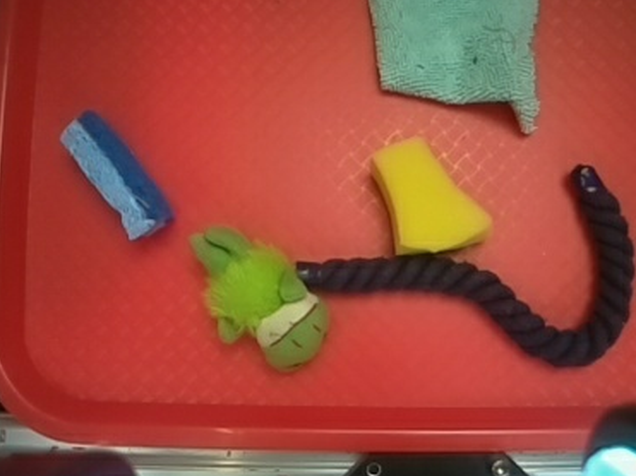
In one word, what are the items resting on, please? Tray
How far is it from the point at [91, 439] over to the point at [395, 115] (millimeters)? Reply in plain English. approx 210 millimetres
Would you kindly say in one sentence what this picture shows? The picture shows a few soft household items, including sponges, a cloth, a rope and a green plush toy, seen from above.
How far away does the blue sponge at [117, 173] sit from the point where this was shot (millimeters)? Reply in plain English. Close to 262 millimetres.
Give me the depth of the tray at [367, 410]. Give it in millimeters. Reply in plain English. Its depth is about 261 millimetres.
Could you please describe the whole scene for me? A red tray holds a blue sponge, a yellow sponge, a green cloth, a dark twisted rope and a fuzzy green toy with a face. The rope curves across the right side, with one end next to the toy. Parts of metal equipment are visible beyond the tray's lower edge.
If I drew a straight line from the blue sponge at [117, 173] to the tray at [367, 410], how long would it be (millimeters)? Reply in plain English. It comes to 157 millimetres.
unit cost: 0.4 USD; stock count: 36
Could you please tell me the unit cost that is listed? 0.4 USD
